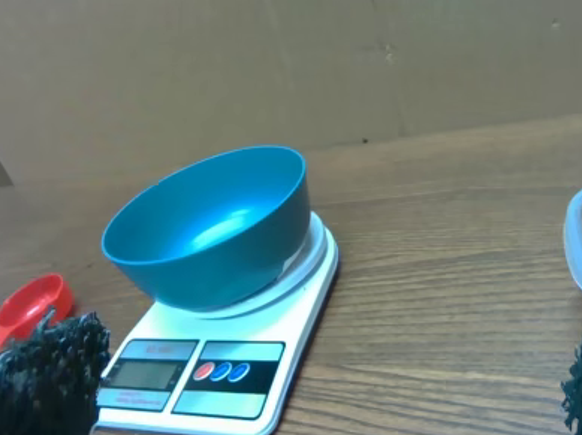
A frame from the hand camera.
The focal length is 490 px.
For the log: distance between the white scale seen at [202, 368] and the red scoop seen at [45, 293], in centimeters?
25.5 cm.

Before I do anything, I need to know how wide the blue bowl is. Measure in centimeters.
13.7 cm.

